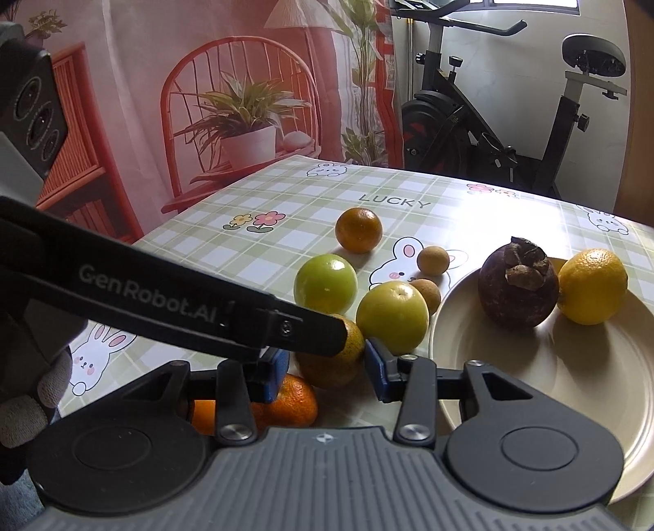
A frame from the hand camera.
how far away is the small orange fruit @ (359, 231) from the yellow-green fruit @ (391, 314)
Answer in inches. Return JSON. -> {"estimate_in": 4.6}
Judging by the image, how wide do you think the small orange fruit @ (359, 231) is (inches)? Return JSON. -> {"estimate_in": 1.7}
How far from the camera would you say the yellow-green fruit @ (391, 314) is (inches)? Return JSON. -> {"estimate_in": 6.7}
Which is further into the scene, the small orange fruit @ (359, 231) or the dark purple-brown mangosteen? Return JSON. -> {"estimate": "small orange fruit"}
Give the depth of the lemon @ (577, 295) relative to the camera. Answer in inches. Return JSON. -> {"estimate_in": 6.0}
